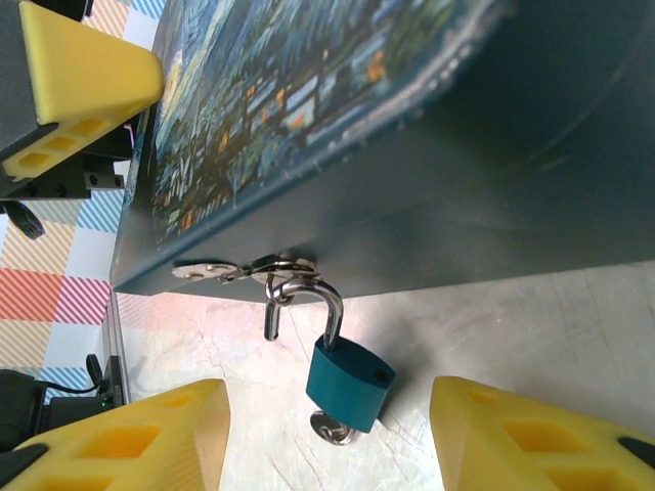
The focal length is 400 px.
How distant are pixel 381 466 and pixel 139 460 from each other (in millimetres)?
84

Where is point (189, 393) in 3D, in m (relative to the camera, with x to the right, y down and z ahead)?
(-0.027, 0.030, 0.083)

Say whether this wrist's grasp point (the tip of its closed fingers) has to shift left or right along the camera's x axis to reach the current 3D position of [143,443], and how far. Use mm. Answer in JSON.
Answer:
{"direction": "left", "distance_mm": 34}

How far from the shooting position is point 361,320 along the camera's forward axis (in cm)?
14.3

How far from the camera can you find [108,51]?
4.96 inches

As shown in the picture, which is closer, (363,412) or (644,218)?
(644,218)

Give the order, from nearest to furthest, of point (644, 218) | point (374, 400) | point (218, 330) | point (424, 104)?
1. point (424, 104)
2. point (644, 218)
3. point (374, 400)
4. point (218, 330)

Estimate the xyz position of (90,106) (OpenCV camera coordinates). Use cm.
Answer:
(-7.2, -4.4, 12.4)

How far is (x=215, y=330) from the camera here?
256 mm

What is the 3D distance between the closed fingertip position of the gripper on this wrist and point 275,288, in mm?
30

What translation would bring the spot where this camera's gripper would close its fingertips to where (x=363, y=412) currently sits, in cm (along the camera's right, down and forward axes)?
(1.0, 1.2, 2.1)

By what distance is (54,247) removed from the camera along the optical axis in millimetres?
646

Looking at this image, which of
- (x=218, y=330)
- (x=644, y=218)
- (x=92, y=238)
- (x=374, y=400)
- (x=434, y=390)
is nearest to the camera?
(x=644, y=218)

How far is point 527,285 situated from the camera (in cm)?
9.6

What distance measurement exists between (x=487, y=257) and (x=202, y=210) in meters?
0.056

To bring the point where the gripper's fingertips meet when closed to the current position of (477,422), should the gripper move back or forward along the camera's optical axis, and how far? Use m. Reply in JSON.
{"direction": "back", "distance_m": 0.024}

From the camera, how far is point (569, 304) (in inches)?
3.45

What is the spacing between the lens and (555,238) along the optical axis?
68 mm

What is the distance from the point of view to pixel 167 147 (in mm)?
108

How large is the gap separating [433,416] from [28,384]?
0.460 m

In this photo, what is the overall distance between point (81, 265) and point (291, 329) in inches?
24.80

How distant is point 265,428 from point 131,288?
0.096m

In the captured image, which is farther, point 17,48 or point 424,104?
point 17,48

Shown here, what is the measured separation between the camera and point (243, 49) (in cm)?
6.9

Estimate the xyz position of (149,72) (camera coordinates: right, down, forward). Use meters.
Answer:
(-0.058, -0.058, 0.133)

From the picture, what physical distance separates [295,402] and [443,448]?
0.306 feet
